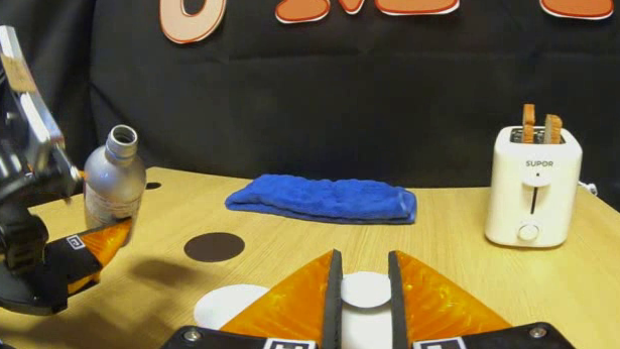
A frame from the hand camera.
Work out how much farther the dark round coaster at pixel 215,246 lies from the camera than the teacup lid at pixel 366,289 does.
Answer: About 36.3 cm
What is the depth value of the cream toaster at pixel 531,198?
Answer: About 32.7 cm
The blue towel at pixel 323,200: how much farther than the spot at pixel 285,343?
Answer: About 50.7 cm
